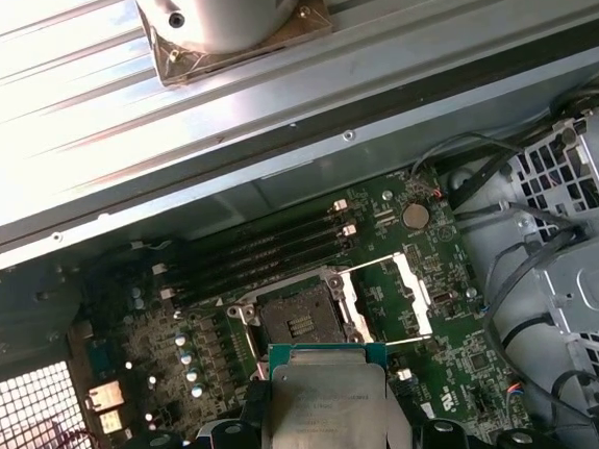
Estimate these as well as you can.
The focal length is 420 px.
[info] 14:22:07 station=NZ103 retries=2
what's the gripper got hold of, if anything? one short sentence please it's holding a silver square cpu with a green edge.
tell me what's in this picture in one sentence it's a look inside an open computer case, with a green circuit board, an open cpu socket, some dark cables and a silver square chip held near the bottom of the view.
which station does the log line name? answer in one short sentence the station is NZ103.
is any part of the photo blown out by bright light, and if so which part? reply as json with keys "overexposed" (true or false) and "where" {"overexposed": true, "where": "upper left"}
How far is point <531, 130> located from the point at <398, 296>? Tell me briefly. About 16.3 cm apart.
